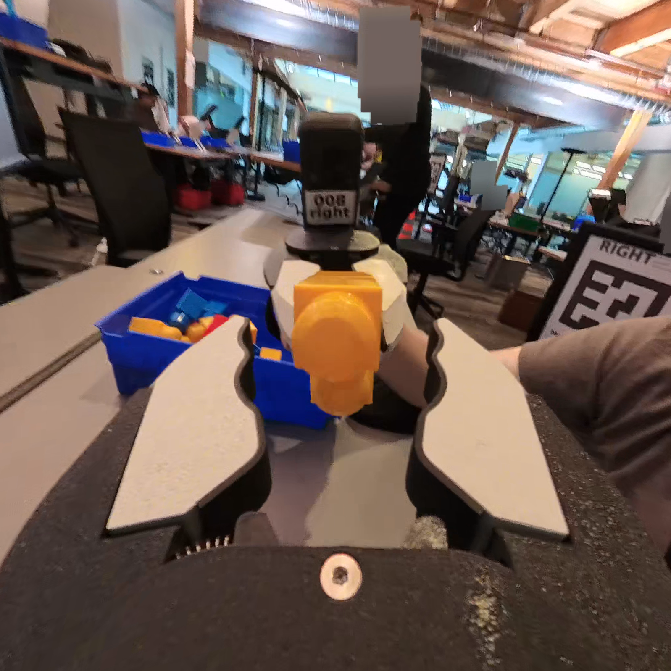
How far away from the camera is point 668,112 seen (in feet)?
15.75

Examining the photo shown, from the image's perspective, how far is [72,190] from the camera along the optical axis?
3.97 m

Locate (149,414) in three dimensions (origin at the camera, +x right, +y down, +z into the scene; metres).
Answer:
(-0.044, 0.019, 0.082)

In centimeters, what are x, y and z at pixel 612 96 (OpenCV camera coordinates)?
(390.4, -336.1, 469.3)

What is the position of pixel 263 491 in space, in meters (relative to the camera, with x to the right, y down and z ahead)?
(-0.016, 0.035, 0.076)

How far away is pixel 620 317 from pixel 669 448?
0.48m

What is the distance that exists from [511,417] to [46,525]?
0.316 feet

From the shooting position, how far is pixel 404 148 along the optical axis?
6.096 ft

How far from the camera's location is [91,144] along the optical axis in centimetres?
112.0

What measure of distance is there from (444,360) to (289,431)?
369 mm

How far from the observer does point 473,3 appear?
175.80 inches

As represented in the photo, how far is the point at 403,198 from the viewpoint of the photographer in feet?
6.61

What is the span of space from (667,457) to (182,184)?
16.796 feet

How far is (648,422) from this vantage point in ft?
1.04

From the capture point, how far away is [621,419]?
1.096 feet

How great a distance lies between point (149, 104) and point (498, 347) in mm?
4437

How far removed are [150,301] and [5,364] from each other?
0.609 ft

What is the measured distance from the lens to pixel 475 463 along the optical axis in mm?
70
